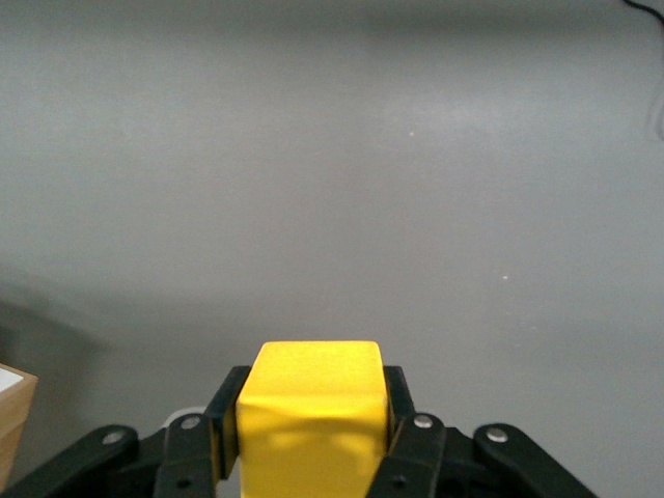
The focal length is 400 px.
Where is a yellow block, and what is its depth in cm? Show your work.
Pixel: (312, 402)
Endpoints: (237, 419), (387, 419)
Size in pixels = 387 - 237 = 150 px
True size ≈ 4.7 cm
Depth = focal length * true size / size in pixels = 400 * 4.7 / 150 = 12.5 cm
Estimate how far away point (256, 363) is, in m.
0.150
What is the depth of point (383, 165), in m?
0.532
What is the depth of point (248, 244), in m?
0.555
